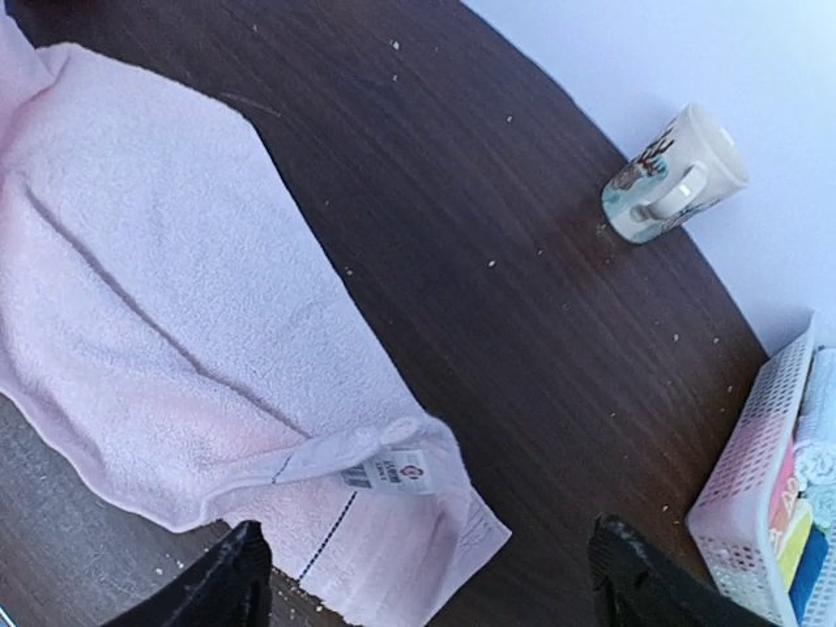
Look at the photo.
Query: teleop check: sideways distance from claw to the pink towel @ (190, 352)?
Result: Measured sideways from the fingers, the position of the pink towel @ (190, 352) is 13.7 centimeters left.
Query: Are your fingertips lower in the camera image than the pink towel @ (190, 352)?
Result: Yes.
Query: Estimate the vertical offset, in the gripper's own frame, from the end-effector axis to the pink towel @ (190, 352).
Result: The TCP, moving up or down in gripper coordinates to center on the pink towel @ (190, 352), needs to go 2.8 centimeters down.
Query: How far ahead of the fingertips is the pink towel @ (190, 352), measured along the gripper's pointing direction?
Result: The approach-axis offset between the TCP and the pink towel @ (190, 352) is 13.9 centimeters.
